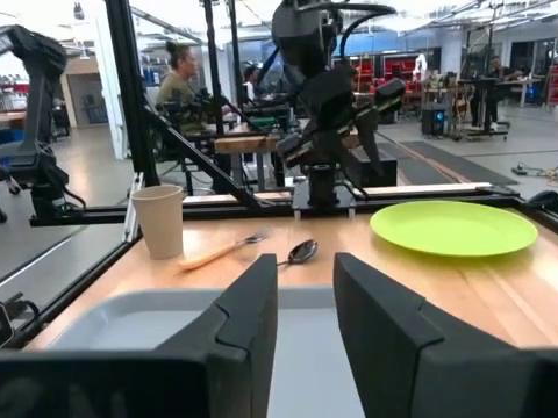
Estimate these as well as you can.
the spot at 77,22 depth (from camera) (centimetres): 473.8
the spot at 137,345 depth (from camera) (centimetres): 39.6
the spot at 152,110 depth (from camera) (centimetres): 74.5
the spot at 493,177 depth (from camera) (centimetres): 360.9
